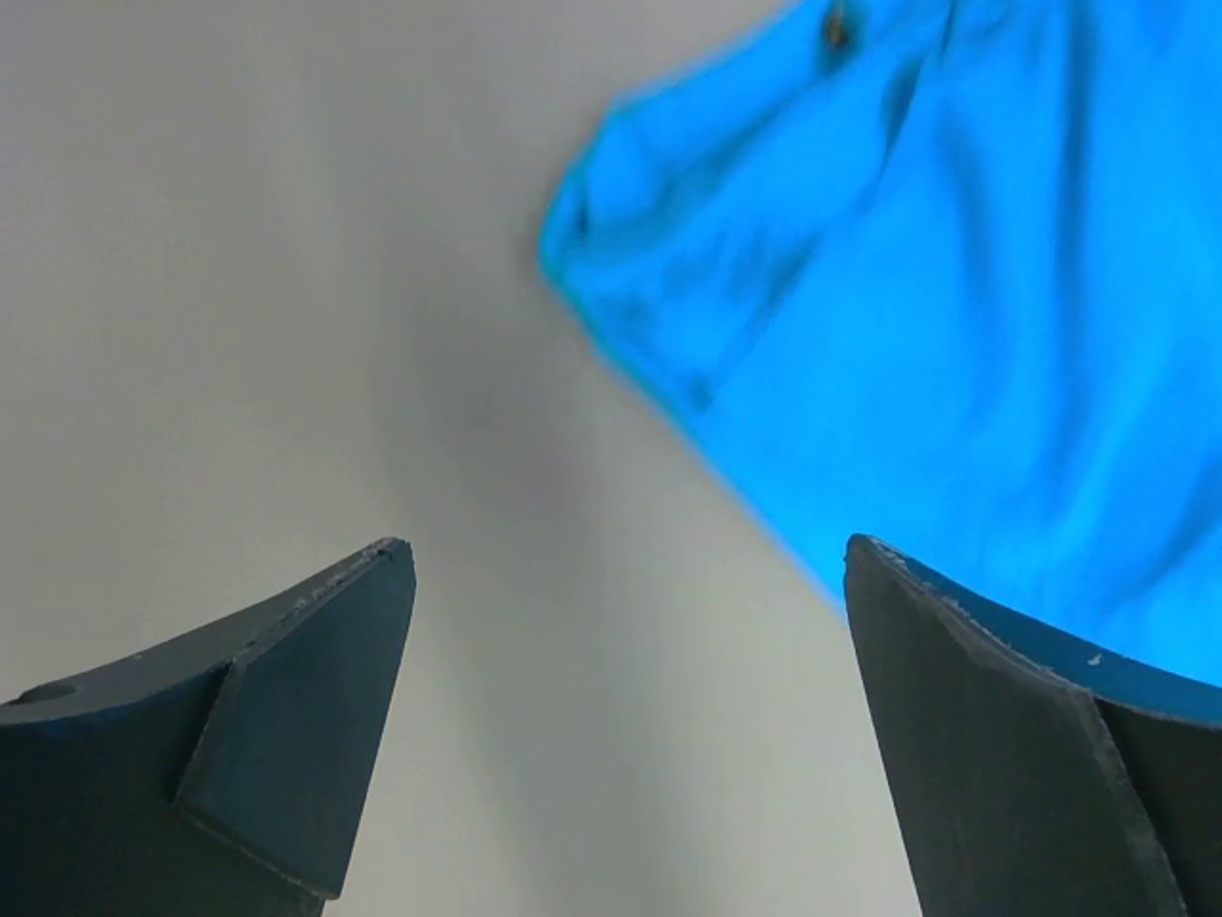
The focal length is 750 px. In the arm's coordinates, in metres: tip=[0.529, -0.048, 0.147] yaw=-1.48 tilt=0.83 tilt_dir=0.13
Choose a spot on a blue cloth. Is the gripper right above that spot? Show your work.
Blue cloth: pixel (902, 253)
Going straight down, the gripper lands at: (644, 499)
Offset right in the picture ≈ 0.088 m
Offset up in the picture ≈ 0.083 m
Picture right, in the arm's axes = (cos(yaw), sin(yaw)) = (cos(-1.48), sin(-1.48)) = (0.091, -0.996)
Picture up, in the arm's axes = (-sin(yaw), cos(yaw)) = (0.996, 0.091)
Move = offset right × picture right + offset up × picture up = 0.088 × (0.091, -0.996) + 0.083 × (0.996, 0.091) = (0.091, -0.080) m
New position = tip + move = (0.529, -0.048) + (0.091, -0.080) = (0.620, -0.128) m
Length of the move = √(0.091² + (-0.080)²) = 0.121 m
Lined up (within 0.02 m)? 0.121 ≥ 0.02, so no
